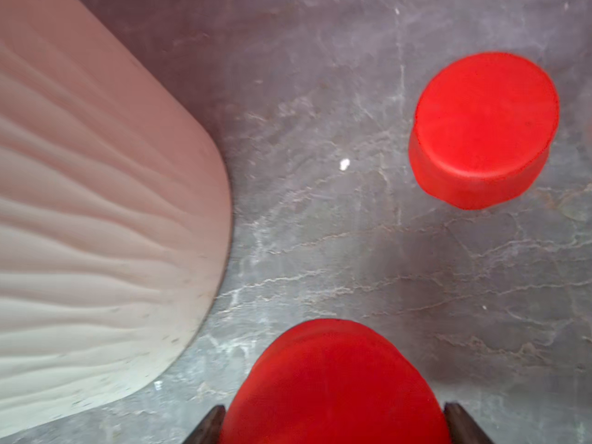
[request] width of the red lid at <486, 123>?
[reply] 2.5 in
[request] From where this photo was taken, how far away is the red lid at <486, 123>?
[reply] 5.8 in
